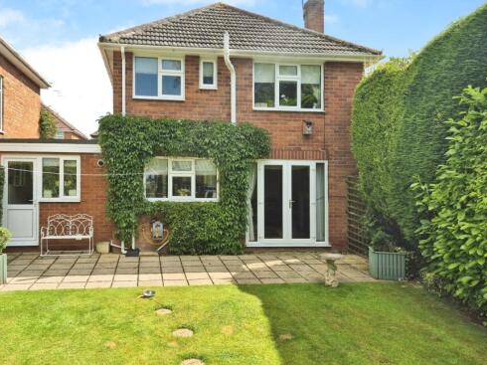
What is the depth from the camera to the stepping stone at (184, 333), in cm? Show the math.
Edge pixels: (172, 333), (193, 333)
Physical size across the view ≈ 27.5 cm
Size in the image = 193 - 172 = 21 px
Focal length ≈ 380 px
Depth = focal length × physical size / size in the image = 380 × 27.5 / 21 = 497.6 cm
